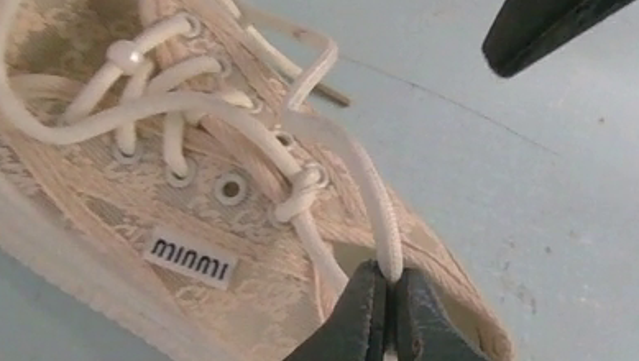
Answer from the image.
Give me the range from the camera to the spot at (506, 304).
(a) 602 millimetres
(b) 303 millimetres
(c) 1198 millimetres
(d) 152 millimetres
b
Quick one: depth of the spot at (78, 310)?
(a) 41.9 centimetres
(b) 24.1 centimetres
b
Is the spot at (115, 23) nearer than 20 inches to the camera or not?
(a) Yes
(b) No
a
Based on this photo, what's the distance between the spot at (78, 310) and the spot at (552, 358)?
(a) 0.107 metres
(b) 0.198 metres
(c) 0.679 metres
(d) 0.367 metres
b
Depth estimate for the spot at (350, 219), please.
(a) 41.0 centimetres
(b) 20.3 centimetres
b
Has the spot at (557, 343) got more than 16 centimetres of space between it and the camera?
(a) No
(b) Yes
b
